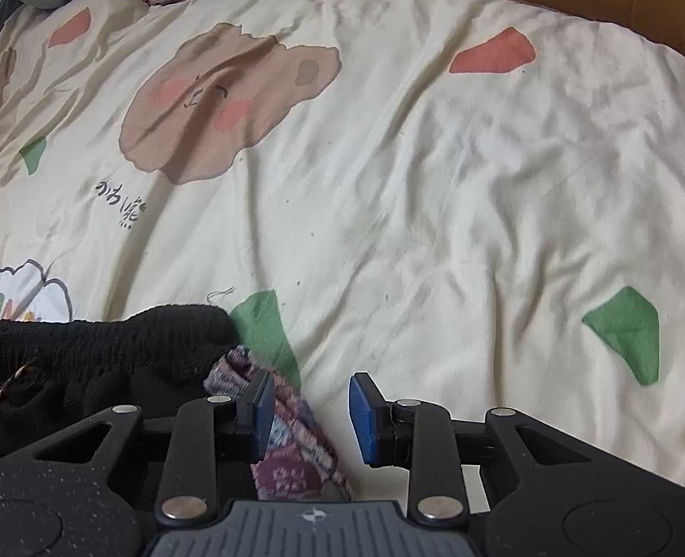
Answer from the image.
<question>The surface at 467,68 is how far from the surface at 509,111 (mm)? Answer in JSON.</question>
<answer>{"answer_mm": 58}</answer>
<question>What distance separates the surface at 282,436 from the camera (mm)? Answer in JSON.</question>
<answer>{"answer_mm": 181}</answer>
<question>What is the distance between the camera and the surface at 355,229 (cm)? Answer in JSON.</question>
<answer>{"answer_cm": 25.9}</answer>
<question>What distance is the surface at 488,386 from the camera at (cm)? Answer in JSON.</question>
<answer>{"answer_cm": 19.9}</answer>
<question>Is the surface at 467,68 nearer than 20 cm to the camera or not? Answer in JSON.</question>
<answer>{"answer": false}</answer>
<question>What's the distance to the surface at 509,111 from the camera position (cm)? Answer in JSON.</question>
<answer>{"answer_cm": 27.7}</answer>
